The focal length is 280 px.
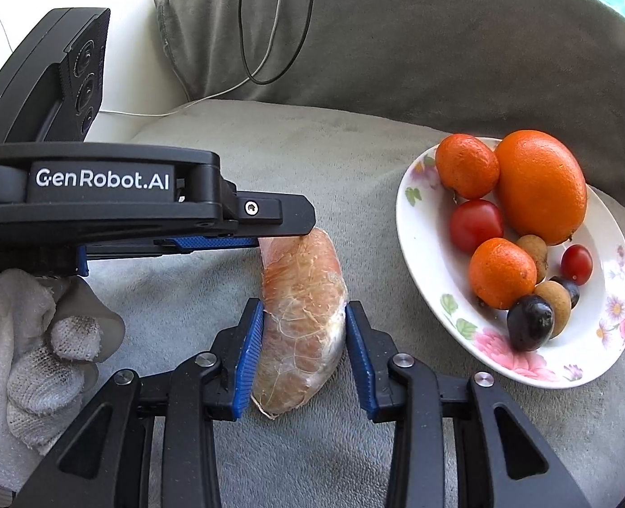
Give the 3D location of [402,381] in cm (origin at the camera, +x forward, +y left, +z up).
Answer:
(7.2, -2.6, -3.8)

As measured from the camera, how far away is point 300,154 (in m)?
0.225

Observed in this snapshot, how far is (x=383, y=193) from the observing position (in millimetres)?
183

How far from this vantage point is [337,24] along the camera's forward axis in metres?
0.204

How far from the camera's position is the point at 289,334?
0.107 metres

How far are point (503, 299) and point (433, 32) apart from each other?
9.01 inches

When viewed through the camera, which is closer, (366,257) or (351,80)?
(366,257)

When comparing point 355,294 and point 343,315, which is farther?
point 355,294

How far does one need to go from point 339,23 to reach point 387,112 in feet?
0.363

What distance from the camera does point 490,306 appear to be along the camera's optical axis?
0.365 feet

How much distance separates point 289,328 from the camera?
10.8cm

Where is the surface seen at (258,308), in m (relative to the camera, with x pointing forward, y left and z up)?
(0.111, 0.022, -0.023)

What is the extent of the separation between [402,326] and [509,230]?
0.093 m

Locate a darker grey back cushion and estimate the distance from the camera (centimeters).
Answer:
(434,43), 18.0 centimeters

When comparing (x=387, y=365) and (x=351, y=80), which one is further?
(x=351, y=80)

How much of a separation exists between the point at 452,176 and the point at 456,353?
0.306 ft

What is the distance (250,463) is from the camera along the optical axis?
0.313 ft

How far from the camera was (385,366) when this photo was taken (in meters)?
0.079
